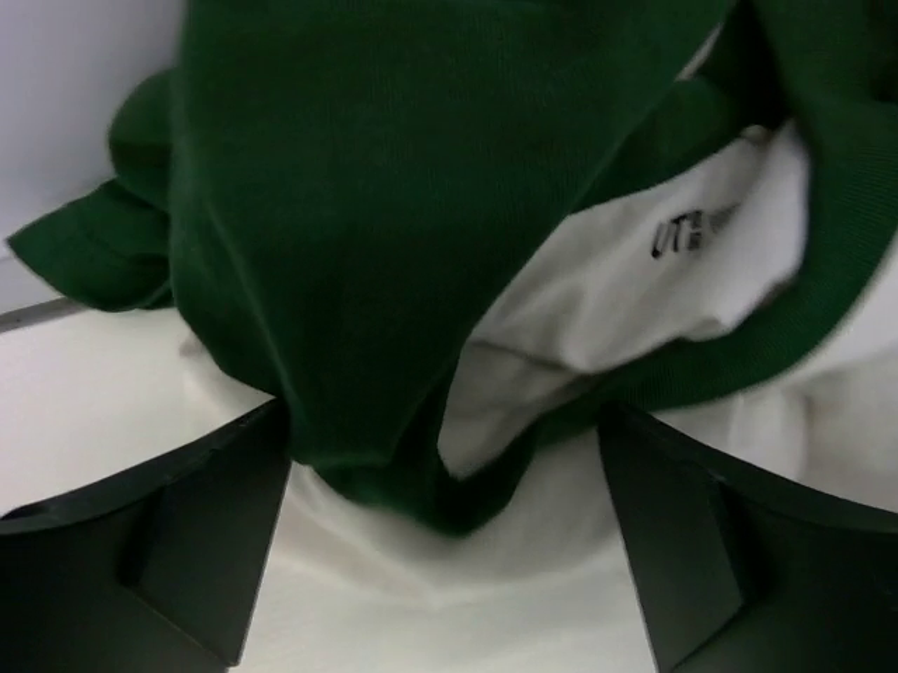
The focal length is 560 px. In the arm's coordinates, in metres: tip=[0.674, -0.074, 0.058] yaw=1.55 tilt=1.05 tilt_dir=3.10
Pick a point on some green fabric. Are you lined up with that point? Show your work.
Green fabric: at (344, 171)
Where the gripper would land, going straight down: (444, 411)
Error right in the picture ≈ -0.022 m
Error up in the picture ≈ 0.048 m
Picture right, in the arm's axes = (cos(yaw), sin(yaw)) = (cos(1.55), sin(1.55)) = (0.021, 1.000)
Picture up, in the arm's axes = (-sin(yaw), cos(yaw)) = (-1.000, 0.021)
Move = error right × picture right + error up × picture up = -0.022 × (0.021, 1.000) + 0.048 × (-1.000, 0.021) = (-0.048, -0.021) m
Goal = tip + move = (0.674, -0.074) + (-0.048, -0.021) = (0.626, -0.095) m
Length of the move = √((-0.048)² + (-0.021)²) = 0.052 m
Lined up (within 0.02 m)? 0.052 ≥ 0.02, so no
